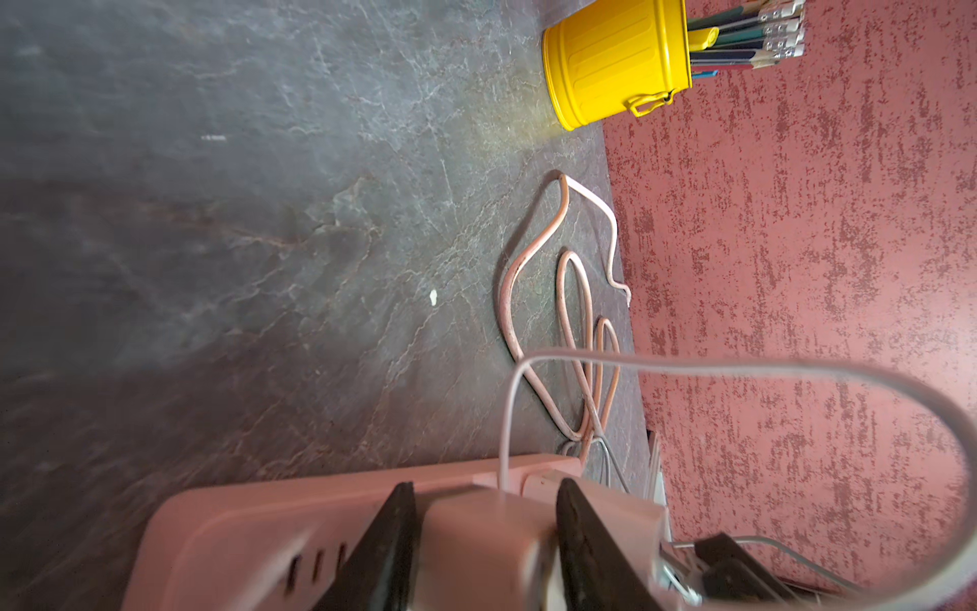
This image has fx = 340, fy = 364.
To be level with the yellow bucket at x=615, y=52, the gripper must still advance 29.1 centimeters.
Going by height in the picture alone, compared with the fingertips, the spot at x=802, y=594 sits lower.
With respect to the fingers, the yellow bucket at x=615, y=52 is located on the right.
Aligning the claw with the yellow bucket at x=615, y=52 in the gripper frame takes 11.3 centimeters to the right and 13.5 centimeters up.
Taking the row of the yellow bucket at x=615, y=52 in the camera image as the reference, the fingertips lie below it.
